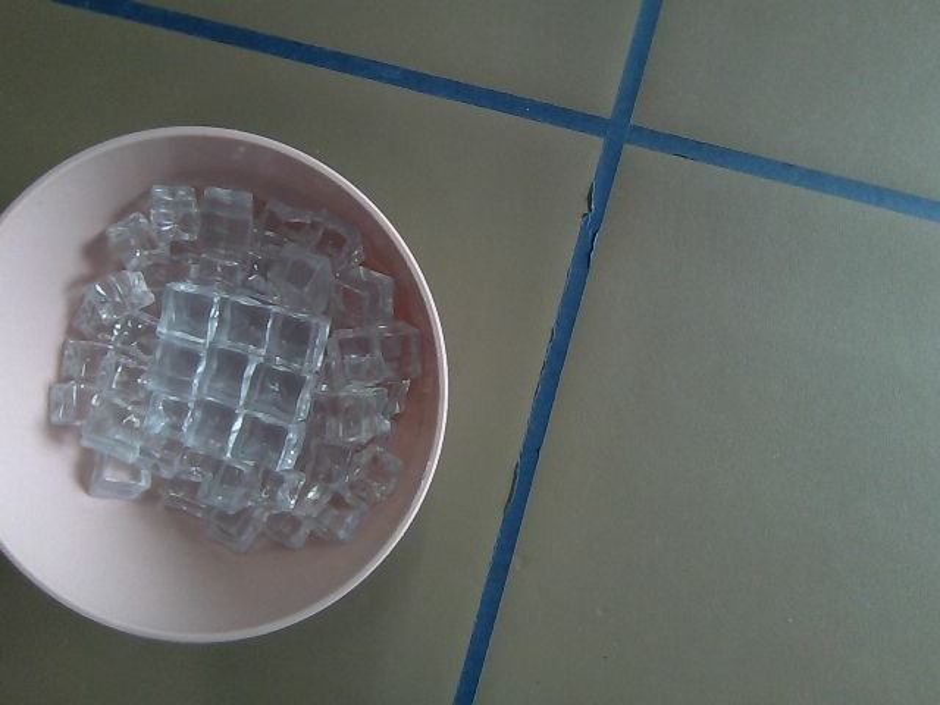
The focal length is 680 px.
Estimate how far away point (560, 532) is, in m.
0.355
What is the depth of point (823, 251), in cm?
34.5
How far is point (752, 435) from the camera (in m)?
0.350
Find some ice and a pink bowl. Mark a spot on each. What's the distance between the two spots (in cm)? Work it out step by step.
Ice: at (115, 481), depth ≈ 31.6 cm
Pink bowl: at (135, 566), depth ≈ 30.3 cm
Offset across the image ≈ 3.9 cm
Depth offset = 31.6 - 30.3 = 1.3 cm
Distance = √(offset across the image² + depth offset²) = √(3.9² + 1.3²) = 4.1 cm
